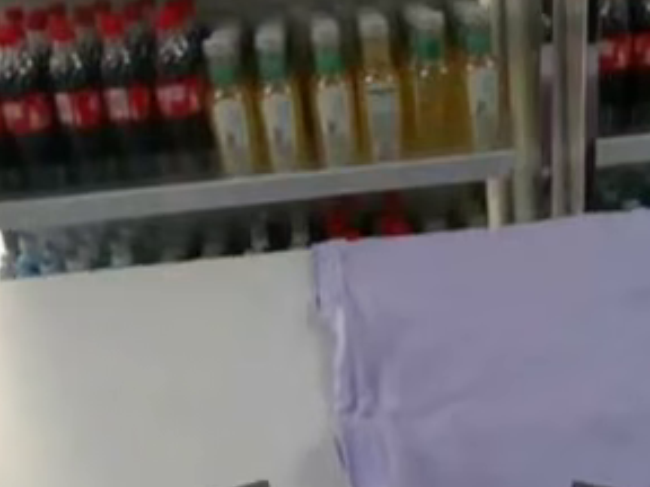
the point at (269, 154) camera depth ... 1.11 m
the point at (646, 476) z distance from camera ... 0.29 m
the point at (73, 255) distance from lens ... 1.29 m
